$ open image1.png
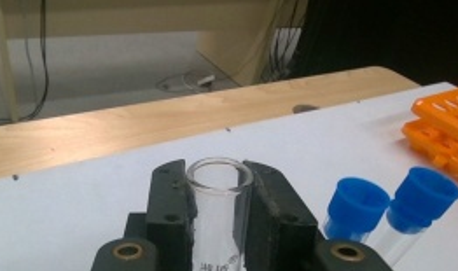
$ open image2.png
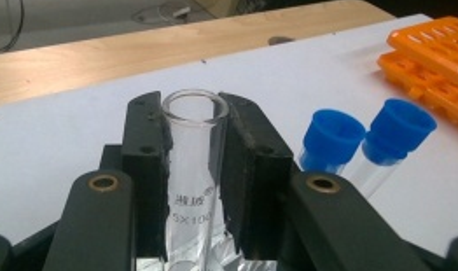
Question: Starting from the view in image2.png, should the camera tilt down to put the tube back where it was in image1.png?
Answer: No

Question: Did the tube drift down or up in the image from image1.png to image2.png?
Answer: Up

